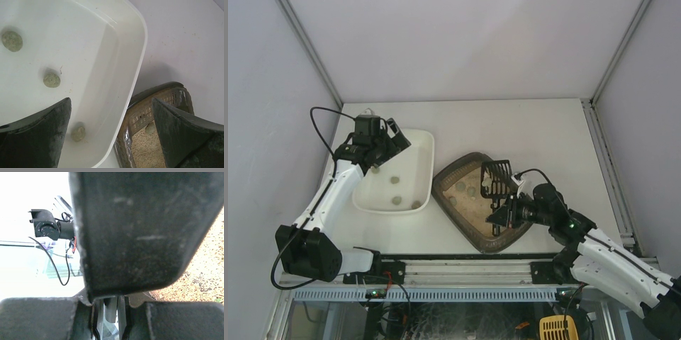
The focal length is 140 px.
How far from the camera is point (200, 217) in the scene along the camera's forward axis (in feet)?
0.143

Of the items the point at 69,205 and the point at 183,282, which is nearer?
the point at 183,282

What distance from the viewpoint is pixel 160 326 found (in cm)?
3.2

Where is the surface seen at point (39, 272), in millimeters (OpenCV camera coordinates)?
(-488, 110, 898)

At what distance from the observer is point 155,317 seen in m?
0.034

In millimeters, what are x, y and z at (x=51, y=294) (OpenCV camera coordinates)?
(-359, 221, 788)

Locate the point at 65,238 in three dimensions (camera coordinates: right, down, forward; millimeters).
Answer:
(-168, -62, 484)

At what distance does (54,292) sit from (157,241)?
2.708 feet

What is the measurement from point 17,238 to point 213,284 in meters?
0.796

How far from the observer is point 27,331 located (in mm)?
29

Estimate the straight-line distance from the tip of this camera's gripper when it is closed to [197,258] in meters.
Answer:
0.142

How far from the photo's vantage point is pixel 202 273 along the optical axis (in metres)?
0.202

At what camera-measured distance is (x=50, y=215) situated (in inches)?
16.94

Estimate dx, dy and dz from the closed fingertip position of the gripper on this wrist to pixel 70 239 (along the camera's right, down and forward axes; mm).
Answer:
(-153, -78, 348)

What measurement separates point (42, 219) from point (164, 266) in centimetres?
43.6

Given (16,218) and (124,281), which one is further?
(16,218)

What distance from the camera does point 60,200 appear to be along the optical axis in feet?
2.046

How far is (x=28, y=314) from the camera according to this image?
3.1 cm

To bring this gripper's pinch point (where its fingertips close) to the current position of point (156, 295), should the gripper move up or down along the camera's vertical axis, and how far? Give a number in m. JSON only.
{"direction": "down", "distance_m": 0.055}

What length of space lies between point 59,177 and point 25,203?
207 mm

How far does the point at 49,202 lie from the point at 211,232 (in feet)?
2.411

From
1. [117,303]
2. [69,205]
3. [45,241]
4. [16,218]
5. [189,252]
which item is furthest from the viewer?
[45,241]

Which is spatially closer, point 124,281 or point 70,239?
point 124,281

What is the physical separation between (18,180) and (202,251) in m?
0.734

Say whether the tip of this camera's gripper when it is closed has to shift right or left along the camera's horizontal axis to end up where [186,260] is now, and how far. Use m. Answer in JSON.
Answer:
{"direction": "right", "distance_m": 0.031}

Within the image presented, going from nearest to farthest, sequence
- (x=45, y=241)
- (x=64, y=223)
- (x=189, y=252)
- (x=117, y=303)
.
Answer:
1. (x=189, y=252)
2. (x=117, y=303)
3. (x=64, y=223)
4. (x=45, y=241)

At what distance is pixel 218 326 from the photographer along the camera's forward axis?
1.22 inches
